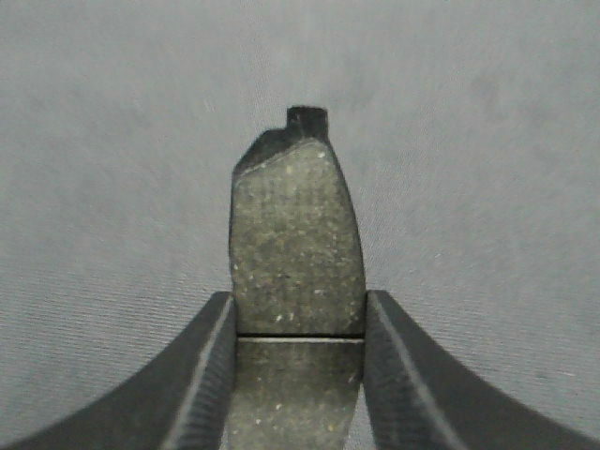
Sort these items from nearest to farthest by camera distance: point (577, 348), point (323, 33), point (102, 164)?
point (577, 348), point (102, 164), point (323, 33)

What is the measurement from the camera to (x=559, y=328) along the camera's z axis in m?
0.286

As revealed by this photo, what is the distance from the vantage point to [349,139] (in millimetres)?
340

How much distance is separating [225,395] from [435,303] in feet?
0.716

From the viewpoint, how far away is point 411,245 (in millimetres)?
309

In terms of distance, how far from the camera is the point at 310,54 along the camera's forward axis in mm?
370

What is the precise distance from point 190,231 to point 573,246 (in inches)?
9.98

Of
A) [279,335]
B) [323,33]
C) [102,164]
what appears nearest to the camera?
[279,335]

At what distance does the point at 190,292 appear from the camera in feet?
0.998

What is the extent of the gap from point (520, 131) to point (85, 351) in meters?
0.331

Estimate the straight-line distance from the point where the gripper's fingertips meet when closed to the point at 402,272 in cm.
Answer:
19.4

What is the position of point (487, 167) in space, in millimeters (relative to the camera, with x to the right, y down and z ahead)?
(131, -30, 327)

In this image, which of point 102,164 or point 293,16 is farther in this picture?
point 293,16

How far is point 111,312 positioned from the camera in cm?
30.2

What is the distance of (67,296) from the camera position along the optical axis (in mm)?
307

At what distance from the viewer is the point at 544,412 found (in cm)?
26.9

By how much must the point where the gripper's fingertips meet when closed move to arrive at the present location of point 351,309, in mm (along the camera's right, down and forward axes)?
(13, -5, -4)

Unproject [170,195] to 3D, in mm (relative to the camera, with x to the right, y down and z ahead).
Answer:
(-92, -10, 330)

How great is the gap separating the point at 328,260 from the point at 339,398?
1.49 inches

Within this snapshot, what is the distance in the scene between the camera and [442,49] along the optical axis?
367 mm

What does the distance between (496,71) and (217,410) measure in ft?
1.127

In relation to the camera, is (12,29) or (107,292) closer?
(107,292)

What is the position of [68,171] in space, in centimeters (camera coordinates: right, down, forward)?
(-16.9, -2.8, 34.1)

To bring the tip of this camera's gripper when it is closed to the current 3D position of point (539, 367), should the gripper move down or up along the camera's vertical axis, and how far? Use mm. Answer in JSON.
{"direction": "down", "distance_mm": 64}

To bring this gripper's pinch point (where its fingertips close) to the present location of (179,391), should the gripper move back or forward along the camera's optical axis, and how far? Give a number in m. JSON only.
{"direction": "back", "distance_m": 0.047}

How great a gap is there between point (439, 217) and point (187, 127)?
0.194 m

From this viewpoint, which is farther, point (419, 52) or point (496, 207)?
point (419, 52)
